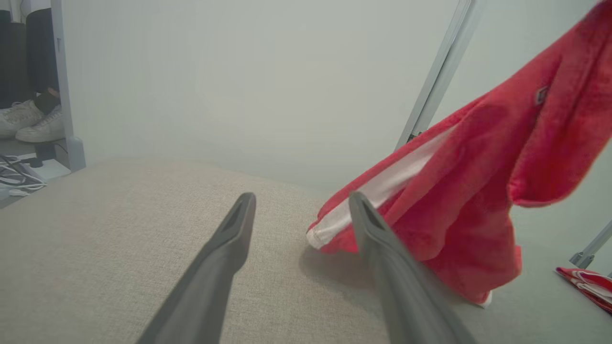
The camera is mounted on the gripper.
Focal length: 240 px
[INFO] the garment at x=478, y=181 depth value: 7in
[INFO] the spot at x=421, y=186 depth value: 7in
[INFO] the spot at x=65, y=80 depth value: 24in
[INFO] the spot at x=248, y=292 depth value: 9in
